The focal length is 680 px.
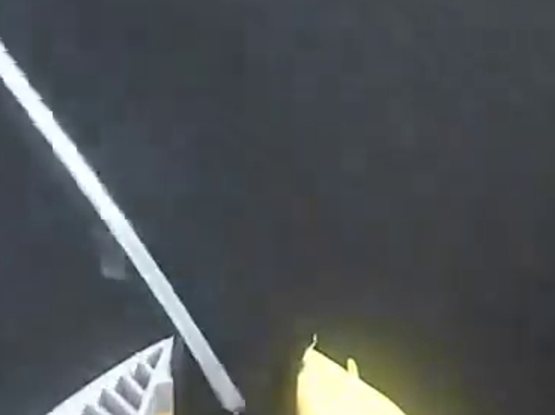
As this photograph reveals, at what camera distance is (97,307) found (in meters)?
0.13

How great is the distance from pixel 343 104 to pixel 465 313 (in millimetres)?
46

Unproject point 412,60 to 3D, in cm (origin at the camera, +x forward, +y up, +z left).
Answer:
(13.5, 2.8, -2.6)

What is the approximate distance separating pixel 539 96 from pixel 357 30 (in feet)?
0.12

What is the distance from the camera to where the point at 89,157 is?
0.13m

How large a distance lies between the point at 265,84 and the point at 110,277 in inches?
1.87

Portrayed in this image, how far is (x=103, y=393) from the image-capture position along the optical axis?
4.20 inches

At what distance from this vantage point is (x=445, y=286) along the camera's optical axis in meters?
0.13

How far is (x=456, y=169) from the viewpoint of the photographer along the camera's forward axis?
134 millimetres

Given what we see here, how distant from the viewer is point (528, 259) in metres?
0.13

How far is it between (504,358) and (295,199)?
50 mm

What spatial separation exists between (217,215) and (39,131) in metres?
0.04

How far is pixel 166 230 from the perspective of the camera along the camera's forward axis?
5.14 inches

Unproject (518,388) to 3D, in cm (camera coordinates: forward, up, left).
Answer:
(13.1, -3.5, -4.6)

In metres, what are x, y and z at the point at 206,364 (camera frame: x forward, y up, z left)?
(0.130, -0.030, 0.014)

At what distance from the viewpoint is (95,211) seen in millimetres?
130

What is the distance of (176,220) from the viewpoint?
13.1 cm

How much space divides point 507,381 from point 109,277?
79 millimetres
